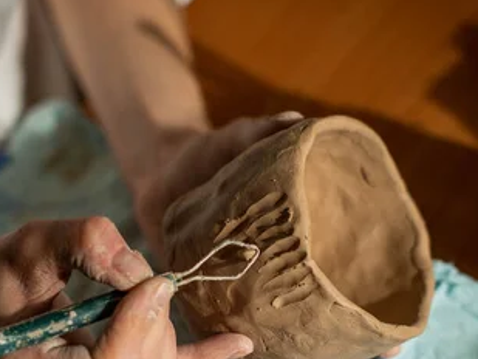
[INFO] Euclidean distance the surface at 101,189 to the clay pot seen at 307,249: 229 millimeters.
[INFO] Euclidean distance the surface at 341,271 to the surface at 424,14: 194 millimeters.
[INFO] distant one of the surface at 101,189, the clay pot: The surface at 101,189.
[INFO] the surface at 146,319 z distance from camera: 431 millimeters.
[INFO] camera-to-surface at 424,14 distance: 646 millimeters.
